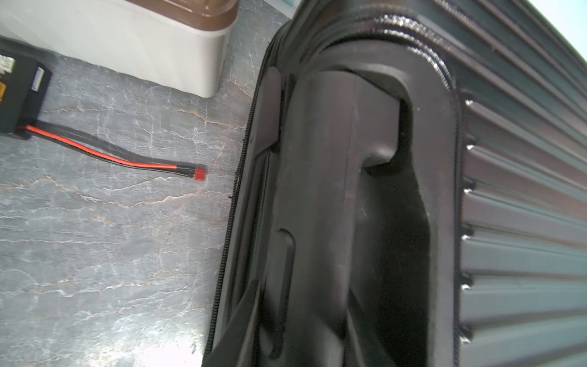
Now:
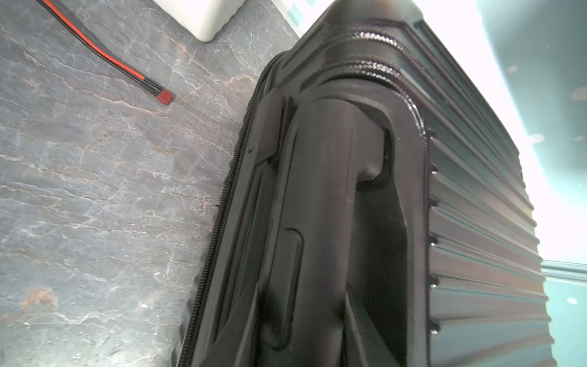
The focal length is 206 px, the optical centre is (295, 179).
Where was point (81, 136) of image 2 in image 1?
[153, 244]
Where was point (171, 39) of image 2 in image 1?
[181, 110]
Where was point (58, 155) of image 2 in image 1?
[145, 268]
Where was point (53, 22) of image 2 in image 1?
[86, 156]
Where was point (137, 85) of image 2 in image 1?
[173, 175]
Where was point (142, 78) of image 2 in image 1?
[174, 167]
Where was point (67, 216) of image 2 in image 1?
[172, 309]
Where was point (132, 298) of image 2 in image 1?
hidden
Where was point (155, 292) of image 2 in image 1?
hidden
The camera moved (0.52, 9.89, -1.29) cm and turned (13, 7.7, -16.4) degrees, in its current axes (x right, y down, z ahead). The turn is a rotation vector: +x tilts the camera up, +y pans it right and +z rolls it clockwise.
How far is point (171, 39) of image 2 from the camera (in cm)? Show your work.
Match in image 1: (181, 110)
Lens distortion: small, but non-square pixels can throw off triangulation
Depth ≈ 25.1 cm
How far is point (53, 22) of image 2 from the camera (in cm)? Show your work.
Match in image 1: (86, 156)
Lens distortion: small, but non-square pixels can throw off triangulation
Depth ≈ 19.5 cm
